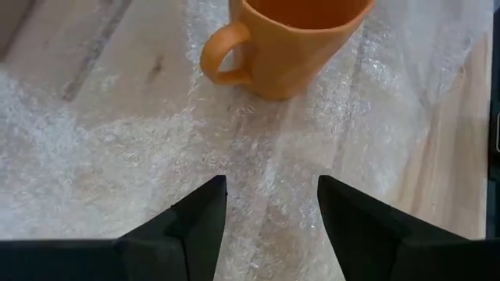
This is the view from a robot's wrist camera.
Input: how far from the orange mug at (287, 33) are the gripper tips right now
(Unit: cm) Round it.
Output: 9
Input: how far left-right is the bubble wrap at (110, 153) relative to the hand
(Unit: cm) Round it.
Output: 12 to the left
Input: Let me know the depth of the bubble wrap at (110, 153). (Unit: cm) Round it.
Output: 20
